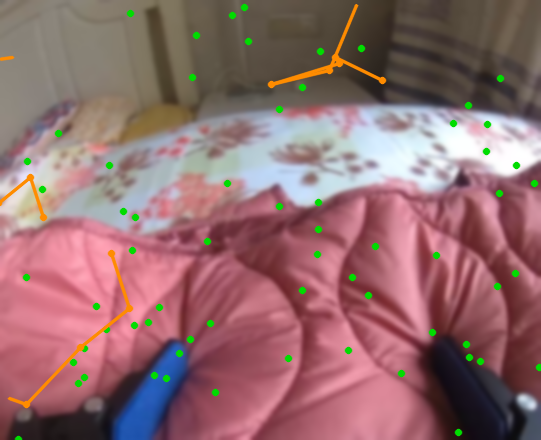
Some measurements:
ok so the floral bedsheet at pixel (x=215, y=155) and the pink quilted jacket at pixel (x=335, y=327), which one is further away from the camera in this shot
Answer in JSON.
{"value": "floral bedsheet"}
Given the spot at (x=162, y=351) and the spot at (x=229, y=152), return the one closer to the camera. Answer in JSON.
{"value": "spot at (x=162, y=351)"}
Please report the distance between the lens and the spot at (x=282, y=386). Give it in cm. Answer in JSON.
{"value_cm": 8.3}
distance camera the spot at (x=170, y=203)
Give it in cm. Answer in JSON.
{"value_cm": 24.8}
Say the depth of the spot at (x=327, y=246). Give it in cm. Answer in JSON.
{"value_cm": 12.0}
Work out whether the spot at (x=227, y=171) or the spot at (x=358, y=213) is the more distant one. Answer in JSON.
{"value": "spot at (x=227, y=171)"}
